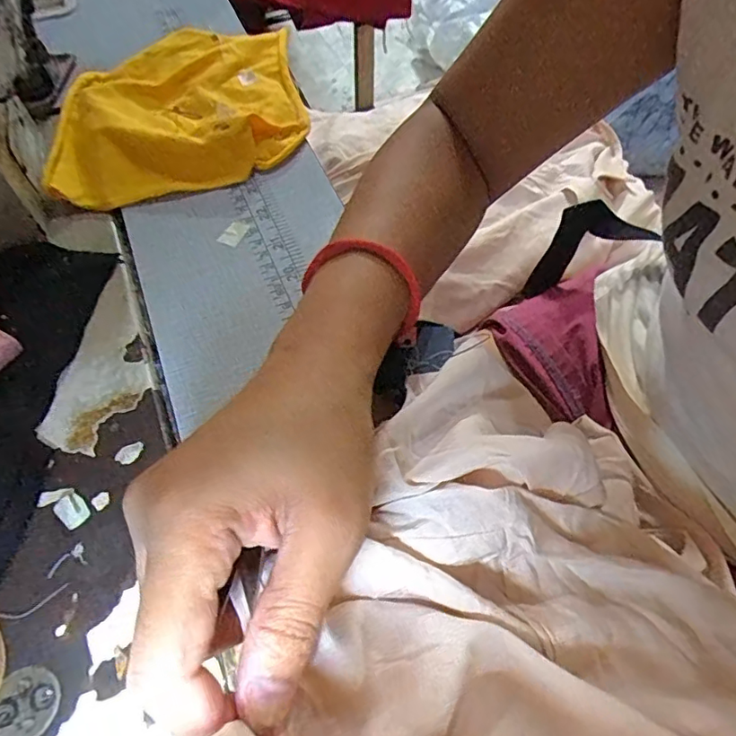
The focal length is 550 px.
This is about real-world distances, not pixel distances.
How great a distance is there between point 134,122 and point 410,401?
0.26 meters

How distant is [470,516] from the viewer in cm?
19.4

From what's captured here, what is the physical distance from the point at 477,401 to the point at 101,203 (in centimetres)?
25.3

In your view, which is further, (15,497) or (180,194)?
(180,194)

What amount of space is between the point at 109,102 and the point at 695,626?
1.386 ft

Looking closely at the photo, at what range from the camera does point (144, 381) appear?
268 millimetres

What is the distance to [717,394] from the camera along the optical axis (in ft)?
0.84

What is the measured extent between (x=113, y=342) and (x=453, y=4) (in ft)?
5.12

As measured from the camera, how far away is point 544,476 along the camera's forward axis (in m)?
0.20

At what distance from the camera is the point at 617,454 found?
31.7 cm

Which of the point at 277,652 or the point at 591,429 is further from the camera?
the point at 591,429

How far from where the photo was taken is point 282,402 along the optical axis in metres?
0.17

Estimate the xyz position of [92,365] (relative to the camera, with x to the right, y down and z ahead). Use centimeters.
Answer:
(-13.6, -0.1, 27.1)

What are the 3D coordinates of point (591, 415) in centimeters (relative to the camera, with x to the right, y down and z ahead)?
(14.7, 3.1, 36.0)

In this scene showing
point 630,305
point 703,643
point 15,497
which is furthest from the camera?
point 630,305

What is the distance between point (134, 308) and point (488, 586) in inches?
8.78

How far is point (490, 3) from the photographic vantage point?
142.1cm

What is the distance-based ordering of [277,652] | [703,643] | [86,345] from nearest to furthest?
[277,652] < [703,643] < [86,345]

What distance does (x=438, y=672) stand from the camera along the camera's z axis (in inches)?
6.71

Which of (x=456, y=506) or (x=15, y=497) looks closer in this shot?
(x=456, y=506)

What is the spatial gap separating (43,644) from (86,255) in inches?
7.92

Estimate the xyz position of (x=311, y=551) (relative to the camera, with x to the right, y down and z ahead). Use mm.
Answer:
(-16, 51, 153)

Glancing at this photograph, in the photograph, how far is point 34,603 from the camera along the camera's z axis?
21.4 cm
